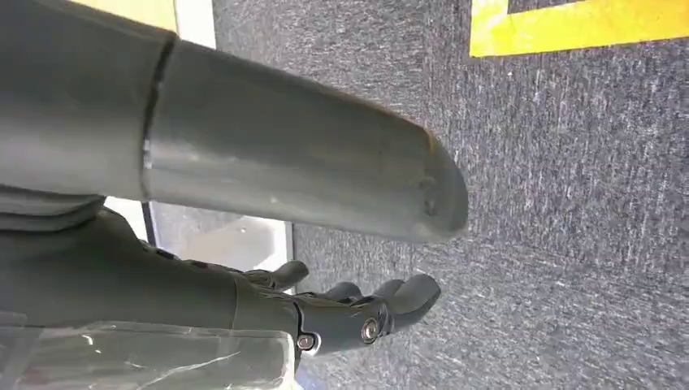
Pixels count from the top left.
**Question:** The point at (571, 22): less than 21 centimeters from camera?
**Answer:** No.

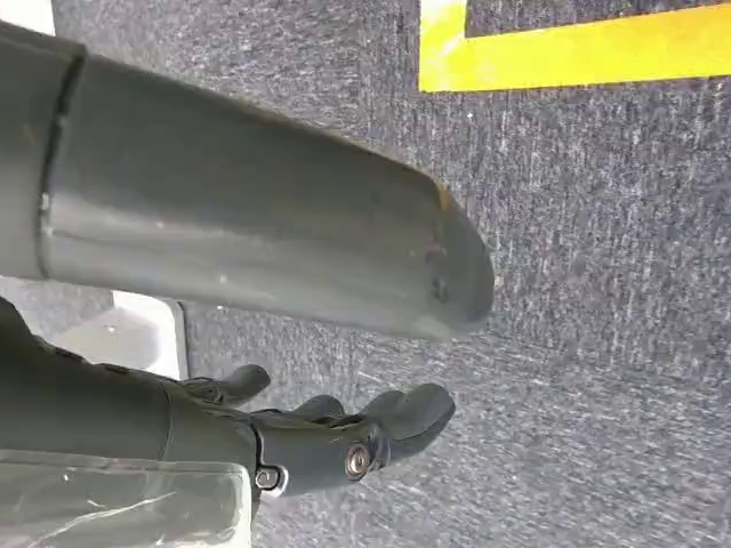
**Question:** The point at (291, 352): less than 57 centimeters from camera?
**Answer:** No.

